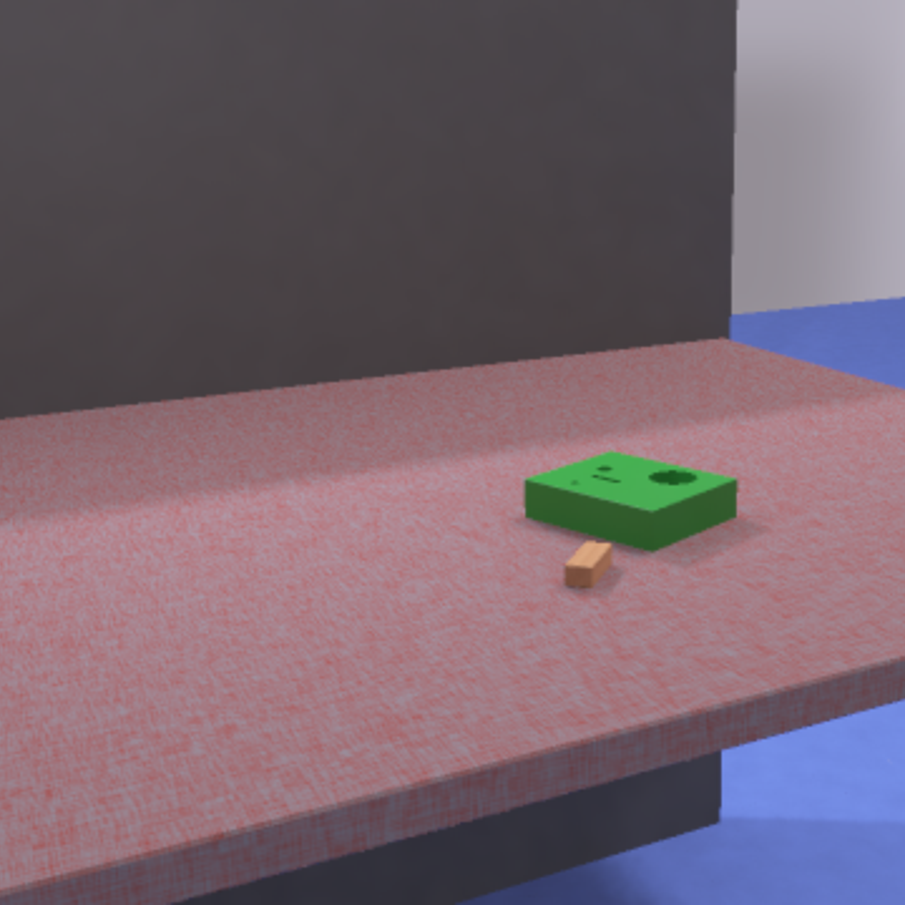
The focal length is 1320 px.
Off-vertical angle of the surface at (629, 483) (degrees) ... 90
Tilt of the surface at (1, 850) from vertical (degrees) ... 90
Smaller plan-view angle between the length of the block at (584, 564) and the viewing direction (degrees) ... 23
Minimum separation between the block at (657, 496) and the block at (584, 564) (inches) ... 1.5
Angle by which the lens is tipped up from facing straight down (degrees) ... 75
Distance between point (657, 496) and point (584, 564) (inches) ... 4.7
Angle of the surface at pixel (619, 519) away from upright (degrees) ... 1
